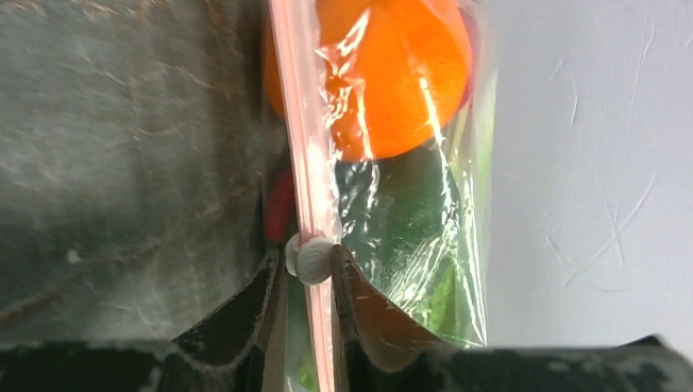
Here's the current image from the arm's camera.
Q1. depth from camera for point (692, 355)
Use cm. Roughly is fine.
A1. Approximately 65 cm

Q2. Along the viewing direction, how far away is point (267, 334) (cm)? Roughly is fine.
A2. Approximately 8 cm

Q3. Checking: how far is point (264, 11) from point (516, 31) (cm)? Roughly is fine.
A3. Approximately 63 cm

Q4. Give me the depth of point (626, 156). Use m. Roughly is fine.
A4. Approximately 0.66 m

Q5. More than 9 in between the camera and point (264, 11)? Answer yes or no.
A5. No

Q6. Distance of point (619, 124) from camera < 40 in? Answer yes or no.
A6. Yes

